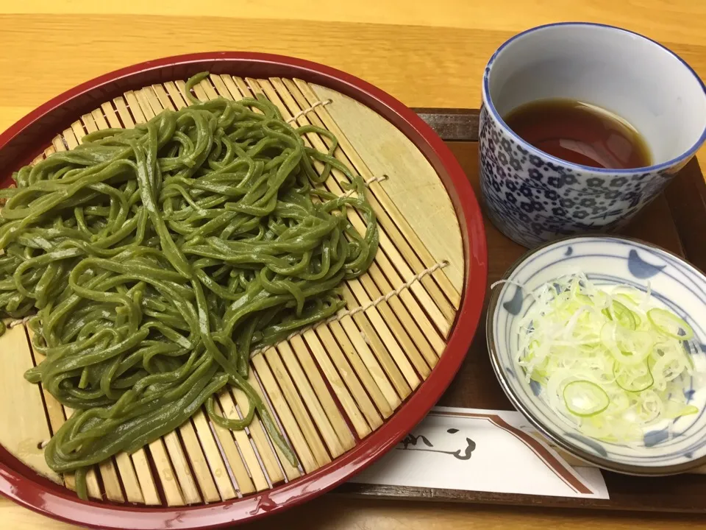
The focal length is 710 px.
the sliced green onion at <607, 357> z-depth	26 centimetres.
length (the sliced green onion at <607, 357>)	8 centimetres.
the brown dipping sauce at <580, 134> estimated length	6 centimetres.
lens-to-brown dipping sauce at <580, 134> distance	30 centimetres.
